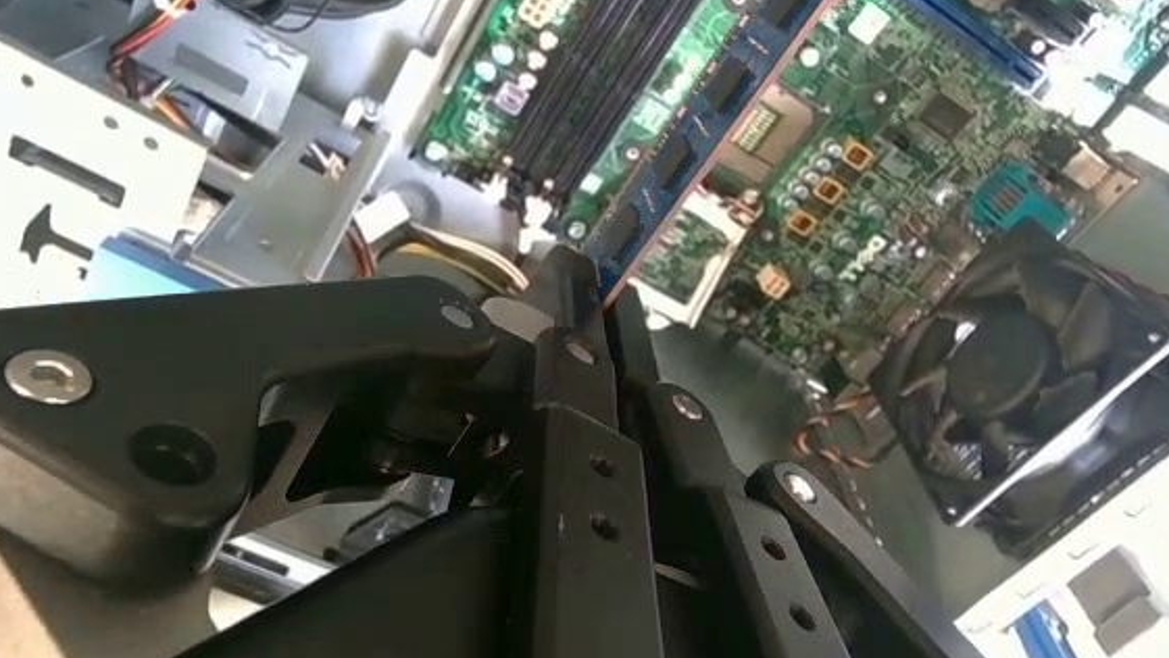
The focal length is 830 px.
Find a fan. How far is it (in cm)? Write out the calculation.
Position in the image: (1040, 380)
Edges: (934, 496), (1128, 289)
Apparent span = √((1128 − 934)² + (496 − 289)²) = 284 px
Actual span ≈ 9.3 cm
Depth = focal length × actual span / apparent span = 830 × 9.3 / 284 = 27.2 cm
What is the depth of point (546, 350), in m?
0.12
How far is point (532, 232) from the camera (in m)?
0.37
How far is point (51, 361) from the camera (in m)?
0.07
